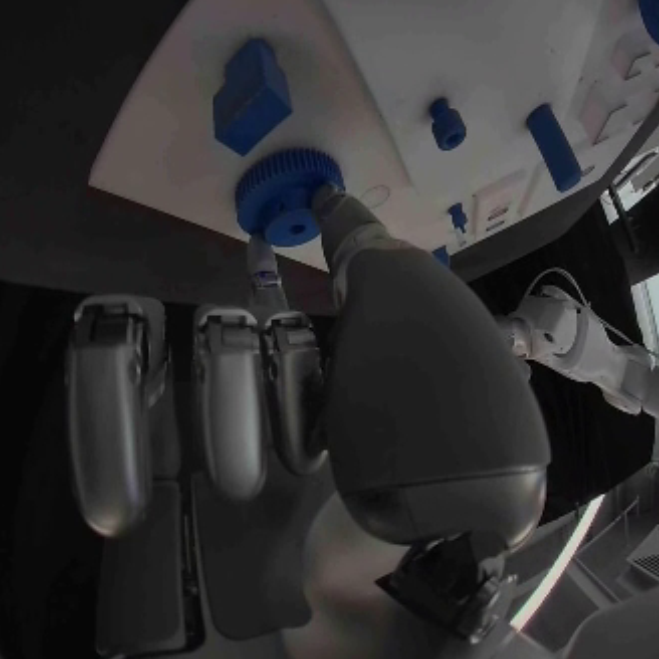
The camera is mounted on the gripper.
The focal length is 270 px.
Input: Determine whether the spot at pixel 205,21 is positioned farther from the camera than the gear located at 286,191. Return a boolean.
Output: False
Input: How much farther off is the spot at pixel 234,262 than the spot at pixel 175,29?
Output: The spot at pixel 234,262 sits deeper in the scene than the spot at pixel 175,29, by 6.2 in.
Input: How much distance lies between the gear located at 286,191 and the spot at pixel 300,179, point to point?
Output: The 3D distance between the gear located at 286,191 and the spot at pixel 300,179 comes to 0.3 in.
